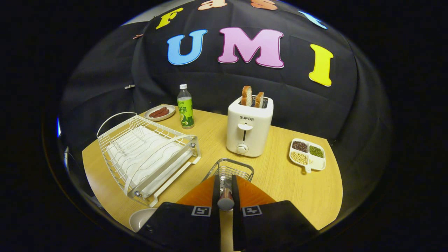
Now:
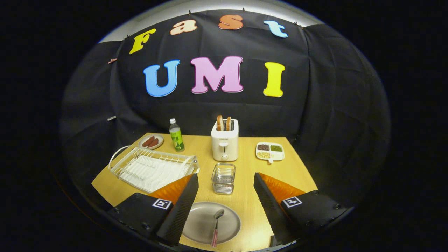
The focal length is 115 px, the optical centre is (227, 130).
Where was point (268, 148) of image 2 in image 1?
[307, 149]
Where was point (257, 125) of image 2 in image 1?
[295, 116]
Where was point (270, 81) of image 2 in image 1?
[317, 65]
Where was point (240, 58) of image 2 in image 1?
[281, 33]
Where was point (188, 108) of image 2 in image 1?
[212, 80]
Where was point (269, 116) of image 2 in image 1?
[312, 107]
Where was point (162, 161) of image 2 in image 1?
[156, 135]
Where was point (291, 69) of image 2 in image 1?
[340, 60]
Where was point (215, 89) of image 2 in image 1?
[247, 60]
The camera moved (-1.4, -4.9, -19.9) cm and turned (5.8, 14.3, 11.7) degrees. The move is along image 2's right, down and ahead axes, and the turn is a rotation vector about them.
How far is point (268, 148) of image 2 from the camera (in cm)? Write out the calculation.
In image 1: (307, 149)
Lens distortion: too large to triangulate
Depth by eye ≈ 60.5 cm
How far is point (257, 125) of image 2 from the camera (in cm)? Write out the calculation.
In image 1: (295, 116)
Lens distortion: too large to triangulate
Depth by eye ≈ 85.9 cm
